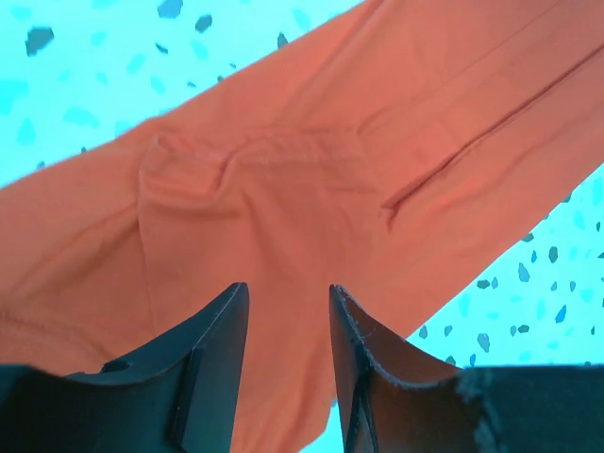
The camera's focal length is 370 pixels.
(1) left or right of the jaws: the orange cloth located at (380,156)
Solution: Easy: right.
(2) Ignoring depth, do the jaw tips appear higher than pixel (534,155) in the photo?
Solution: No.
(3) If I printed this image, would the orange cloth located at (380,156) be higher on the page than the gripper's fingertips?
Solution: Yes.
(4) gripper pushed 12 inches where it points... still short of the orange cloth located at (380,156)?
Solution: no
